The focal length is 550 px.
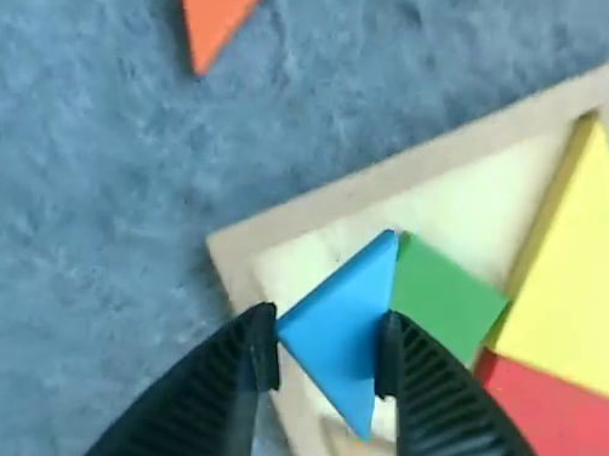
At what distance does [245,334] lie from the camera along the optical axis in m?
0.113

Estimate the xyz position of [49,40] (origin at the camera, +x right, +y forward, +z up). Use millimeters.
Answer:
(-65, 144, 48)

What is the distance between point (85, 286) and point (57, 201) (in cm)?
2.4

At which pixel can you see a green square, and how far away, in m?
(448, 302), 0.149 m

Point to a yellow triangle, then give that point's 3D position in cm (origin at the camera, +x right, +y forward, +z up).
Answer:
(593, 273), at (8.1, 14.9, -1.3)

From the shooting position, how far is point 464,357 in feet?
0.495

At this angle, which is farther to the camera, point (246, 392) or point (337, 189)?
point (337, 189)

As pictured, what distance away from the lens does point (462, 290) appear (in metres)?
0.148

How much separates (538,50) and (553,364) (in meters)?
0.089

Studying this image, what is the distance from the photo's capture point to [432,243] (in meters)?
0.154

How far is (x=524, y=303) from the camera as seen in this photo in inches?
5.89

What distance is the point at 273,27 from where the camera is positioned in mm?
146

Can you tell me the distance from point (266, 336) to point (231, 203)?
4.8 cm

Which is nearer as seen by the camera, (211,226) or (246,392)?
(246,392)

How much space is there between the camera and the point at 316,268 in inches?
6.07

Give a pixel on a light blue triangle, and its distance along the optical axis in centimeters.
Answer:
(339, 320), 12.3 centimeters

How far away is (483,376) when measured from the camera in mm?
155

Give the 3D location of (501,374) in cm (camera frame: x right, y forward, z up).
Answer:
(5.6, 15.3, -4.2)

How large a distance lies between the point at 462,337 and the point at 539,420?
0.035m

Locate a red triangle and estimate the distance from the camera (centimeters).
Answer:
[569,423], 15.5 centimeters

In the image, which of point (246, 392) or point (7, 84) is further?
point (7, 84)

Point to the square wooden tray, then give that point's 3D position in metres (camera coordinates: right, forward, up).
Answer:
(423, 164), at (0.032, 0.145, 0.017)
